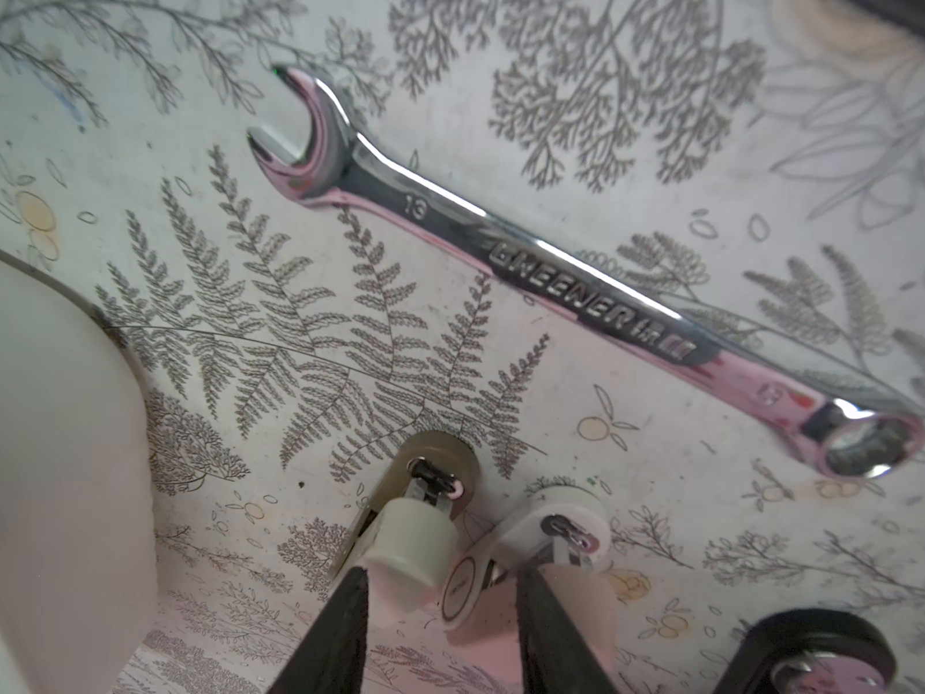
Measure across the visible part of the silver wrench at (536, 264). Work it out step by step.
Real size ≈ 15.6 cm
Edges: (310, 139), (898, 465)
Size in pixels = √((898 − 310)² + (465 − 139)²) = 672 px
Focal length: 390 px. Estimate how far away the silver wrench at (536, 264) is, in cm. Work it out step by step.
Distance from the camera = focal length × real size / size in pixels = 390 × 15.6 / 672 = 9.1 cm
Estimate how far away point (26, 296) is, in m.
0.123
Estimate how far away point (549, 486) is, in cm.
12.5
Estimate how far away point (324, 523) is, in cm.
16.1
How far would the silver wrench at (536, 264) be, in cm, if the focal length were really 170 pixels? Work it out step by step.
Distance from the camera = focal length × real size / size in pixels = 170 × 15.6 / 672 = 3.9 cm
